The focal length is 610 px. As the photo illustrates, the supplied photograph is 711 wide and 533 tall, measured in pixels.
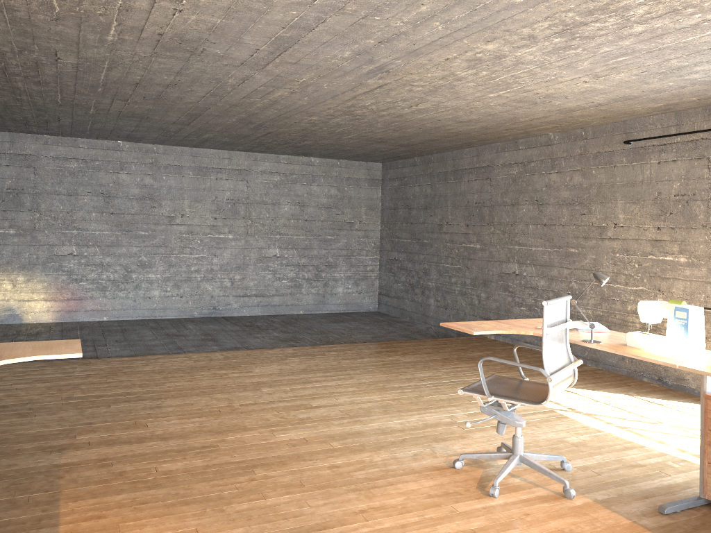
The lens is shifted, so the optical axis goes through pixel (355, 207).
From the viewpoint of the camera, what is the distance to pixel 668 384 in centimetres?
556

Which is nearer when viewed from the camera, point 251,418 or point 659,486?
point 659,486

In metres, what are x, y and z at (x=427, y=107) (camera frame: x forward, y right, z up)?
(5.80, 0.68, 0.94)

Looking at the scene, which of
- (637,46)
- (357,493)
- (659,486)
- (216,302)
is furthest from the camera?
(216,302)

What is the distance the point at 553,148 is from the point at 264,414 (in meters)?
4.47

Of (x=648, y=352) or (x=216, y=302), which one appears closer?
(x=648, y=352)

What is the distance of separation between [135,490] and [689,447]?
11.2 ft

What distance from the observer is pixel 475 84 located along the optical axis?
15.8 feet

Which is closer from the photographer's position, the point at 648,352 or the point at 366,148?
the point at 648,352

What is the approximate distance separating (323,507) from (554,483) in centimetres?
129

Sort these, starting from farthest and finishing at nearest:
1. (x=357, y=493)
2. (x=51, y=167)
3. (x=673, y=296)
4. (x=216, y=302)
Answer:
(x=216, y=302) > (x=51, y=167) > (x=673, y=296) > (x=357, y=493)

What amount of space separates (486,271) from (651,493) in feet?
15.8

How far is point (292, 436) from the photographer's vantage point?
3.95m

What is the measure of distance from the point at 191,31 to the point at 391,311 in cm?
729

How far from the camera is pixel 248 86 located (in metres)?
5.13

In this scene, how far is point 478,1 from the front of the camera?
3085mm

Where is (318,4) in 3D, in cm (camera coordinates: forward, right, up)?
(319, -19, 105)

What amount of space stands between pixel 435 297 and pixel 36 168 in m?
5.92

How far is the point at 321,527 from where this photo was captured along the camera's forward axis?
2775mm

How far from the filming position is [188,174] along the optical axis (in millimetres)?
9350

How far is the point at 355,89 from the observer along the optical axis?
5.13 m

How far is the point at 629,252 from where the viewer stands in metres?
6.00

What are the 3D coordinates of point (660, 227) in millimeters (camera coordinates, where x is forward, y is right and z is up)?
(5701, 2839, -189)
